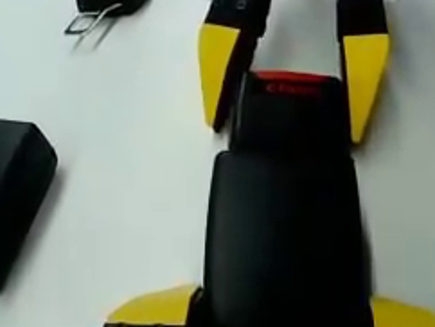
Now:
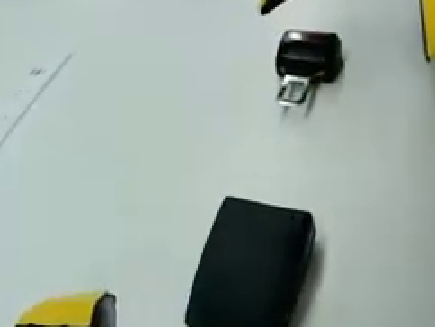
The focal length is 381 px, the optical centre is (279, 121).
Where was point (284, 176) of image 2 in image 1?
[54, 106]
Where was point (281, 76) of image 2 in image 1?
[83, 14]
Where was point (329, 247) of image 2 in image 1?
[77, 175]
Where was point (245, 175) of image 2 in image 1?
[19, 108]
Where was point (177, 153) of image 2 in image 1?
out of view
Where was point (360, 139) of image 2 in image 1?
[142, 64]
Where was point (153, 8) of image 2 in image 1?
out of view
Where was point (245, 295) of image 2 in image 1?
out of view
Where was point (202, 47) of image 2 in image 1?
[27, 1]
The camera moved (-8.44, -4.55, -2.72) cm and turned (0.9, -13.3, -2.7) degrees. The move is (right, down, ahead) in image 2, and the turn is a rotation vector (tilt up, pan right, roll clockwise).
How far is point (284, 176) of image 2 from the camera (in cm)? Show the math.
Same point in image 1: (54, 106)
Lens distortion: too large to triangulate
Depth by eye: about 24.2 cm
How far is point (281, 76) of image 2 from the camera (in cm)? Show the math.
Same point in image 1: (83, 14)
Lens distortion: too large to triangulate
Depth by eye: about 31.1 cm
